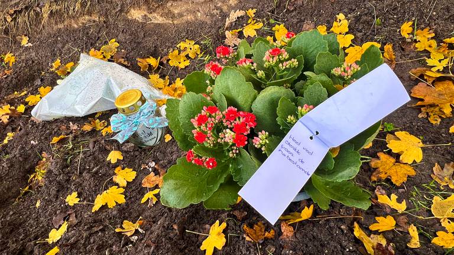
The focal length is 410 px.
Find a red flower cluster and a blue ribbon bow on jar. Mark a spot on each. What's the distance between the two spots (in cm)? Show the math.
Red flower cluster: at (220, 131), depth ≈ 44.0 cm
Blue ribbon bow on jar: at (136, 121), depth ≈ 55.3 cm
Offset in the image plane ≈ 11.6 cm
Depth offset = 55.3 − 44.0 = 11.3 cm
Distance = √(offset in the image plane² + depth offset²) = √(11.6² + 11.3²) = 16.2 cm
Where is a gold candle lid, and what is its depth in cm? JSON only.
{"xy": [130, 101], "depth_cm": 52.6}
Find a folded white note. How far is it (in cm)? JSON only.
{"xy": [321, 139], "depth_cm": 36.3}
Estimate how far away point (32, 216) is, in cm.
58.5
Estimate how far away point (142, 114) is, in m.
0.551
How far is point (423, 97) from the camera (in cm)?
54.6
